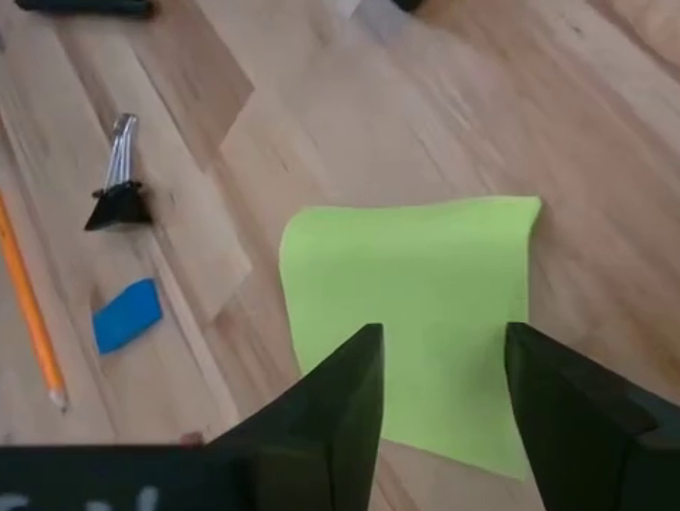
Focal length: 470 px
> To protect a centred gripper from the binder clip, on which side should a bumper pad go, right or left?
left
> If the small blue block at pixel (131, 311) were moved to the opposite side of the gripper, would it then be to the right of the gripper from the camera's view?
yes
